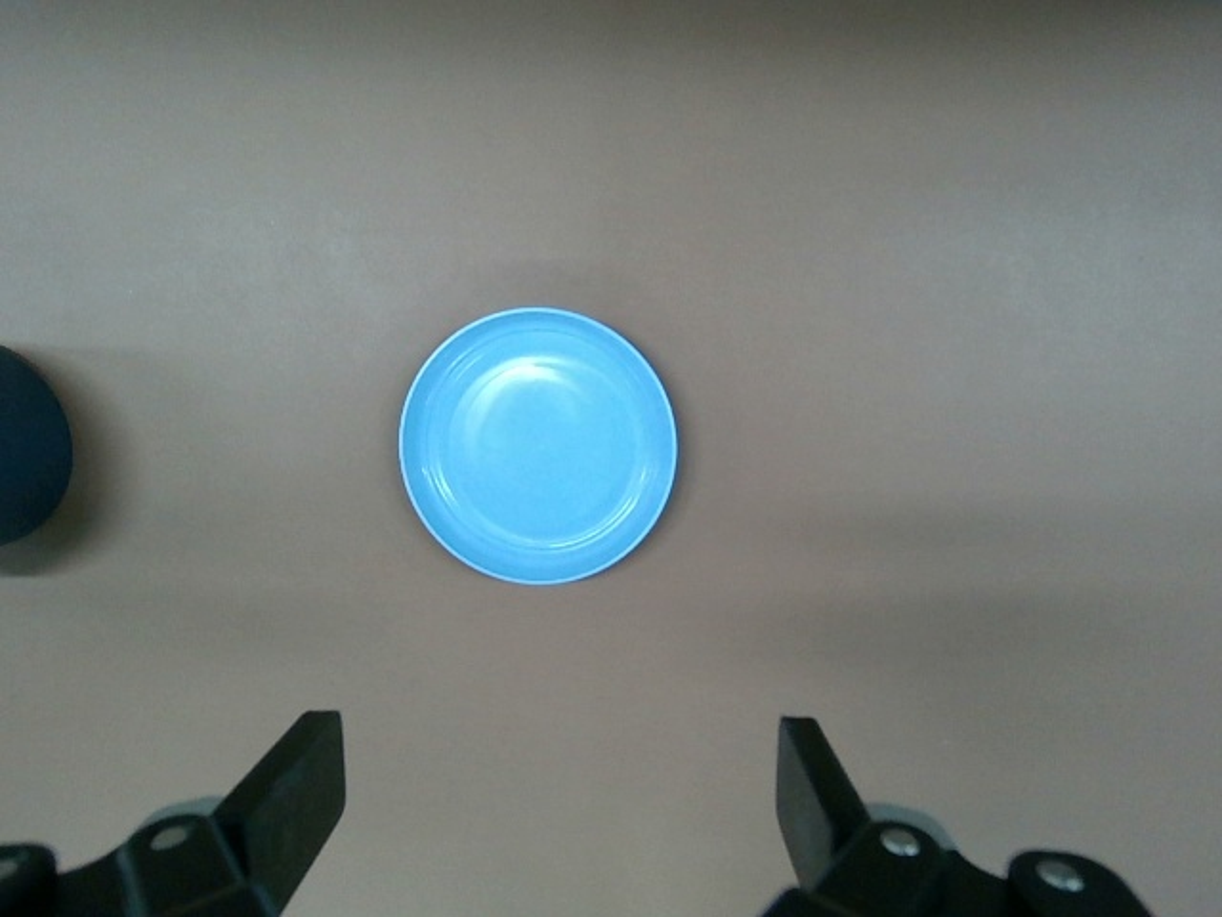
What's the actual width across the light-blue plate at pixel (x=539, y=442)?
203 mm
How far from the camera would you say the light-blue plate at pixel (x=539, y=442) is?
545 mm
